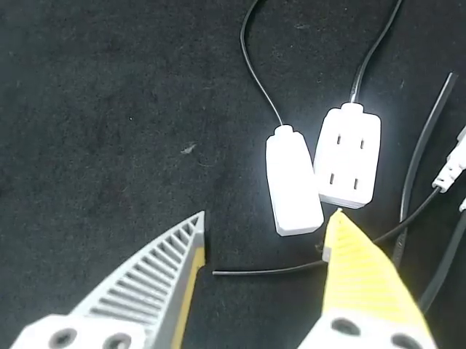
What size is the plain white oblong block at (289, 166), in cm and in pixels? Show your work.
Real size: about 5.3 cm
Edge pixels: (282, 126), (301, 233)
Size in pixels = sqrt((301 - 282)^2 + (233 - 126)^2) = 109 px
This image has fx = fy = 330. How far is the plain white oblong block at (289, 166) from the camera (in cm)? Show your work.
Distance = focal length * real size / size in pixels = 330 * 5.3 / 109 = 16.0 cm
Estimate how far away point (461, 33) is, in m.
0.20
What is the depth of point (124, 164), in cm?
18.9
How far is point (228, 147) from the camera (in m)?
0.19
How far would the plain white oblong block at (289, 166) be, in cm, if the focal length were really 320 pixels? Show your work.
Distance = focal length * real size / size in pixels = 320 * 5.3 / 109 = 15.6 cm
